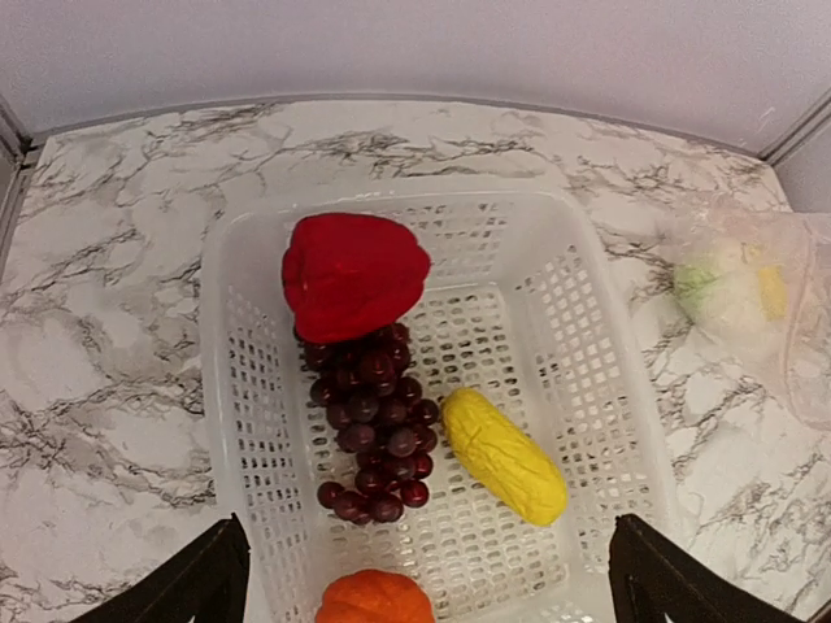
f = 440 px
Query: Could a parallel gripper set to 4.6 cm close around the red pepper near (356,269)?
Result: no
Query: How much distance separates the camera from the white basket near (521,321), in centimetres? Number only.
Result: 36.0
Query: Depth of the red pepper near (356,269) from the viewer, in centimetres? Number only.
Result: 24.1
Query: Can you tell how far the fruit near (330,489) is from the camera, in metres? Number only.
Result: 0.280
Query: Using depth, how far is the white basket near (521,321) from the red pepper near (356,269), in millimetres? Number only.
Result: 171
